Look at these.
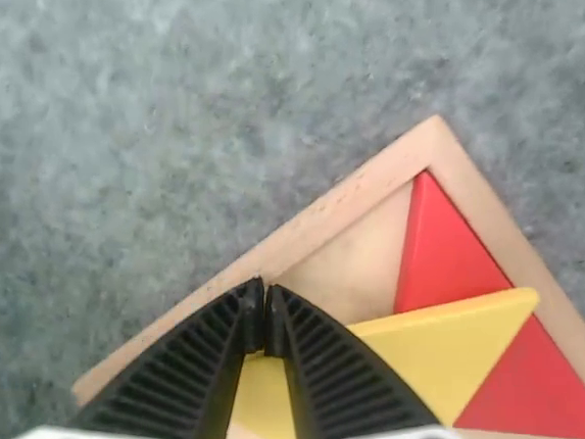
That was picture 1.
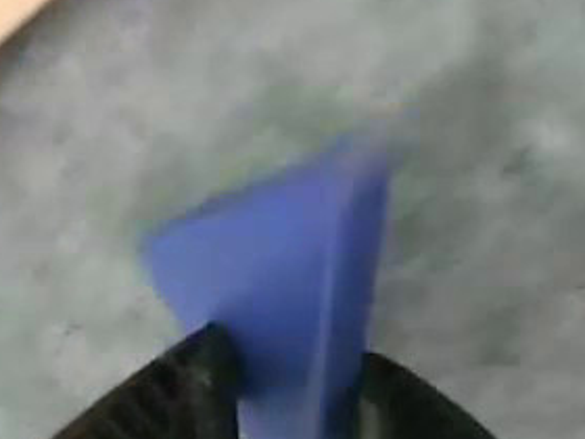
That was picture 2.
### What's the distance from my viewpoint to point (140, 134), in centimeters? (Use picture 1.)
Approx. 12 centimetres

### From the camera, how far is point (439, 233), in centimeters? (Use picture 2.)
Approx. 12 centimetres

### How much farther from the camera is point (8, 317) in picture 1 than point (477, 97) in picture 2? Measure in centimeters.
2 centimetres

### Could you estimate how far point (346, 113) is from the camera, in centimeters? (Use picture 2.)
Approx. 11 centimetres

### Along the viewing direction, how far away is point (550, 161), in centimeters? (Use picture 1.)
Approx. 13 centimetres

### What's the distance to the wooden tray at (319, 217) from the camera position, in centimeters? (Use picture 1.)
Approx. 12 centimetres

